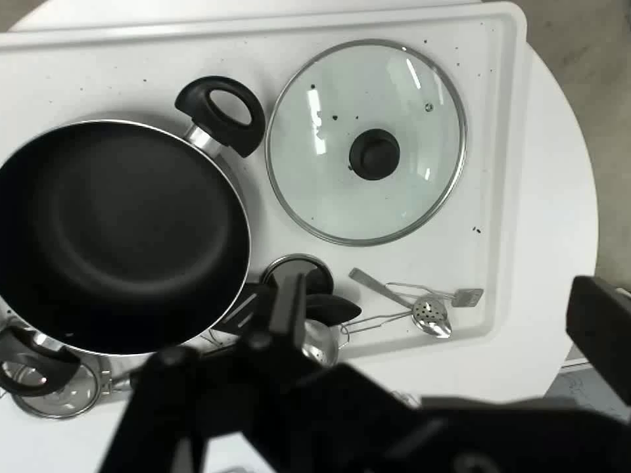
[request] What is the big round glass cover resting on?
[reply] A white tray
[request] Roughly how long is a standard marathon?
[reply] A standard marathon is about 42.2 kilometres long.
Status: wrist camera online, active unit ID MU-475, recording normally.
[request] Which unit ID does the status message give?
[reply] The active unit ID is MU-475.
[request] Is the surface at (86, 184) out past 90 cm from the camera?
[reply] no
[request] How far do you reckon the surface at (86, 184) is from the black pot seen at (114, 237)? Tell me briefly.
[reply] Approximately 6.9 cm.
[request] Could you check if the surface at (513, 94) is closer to the camera than 41 cm?
[reply] no
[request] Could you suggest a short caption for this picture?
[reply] Cookware and utensils on a white tray
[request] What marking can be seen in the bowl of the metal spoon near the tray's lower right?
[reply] A pattern of small holes
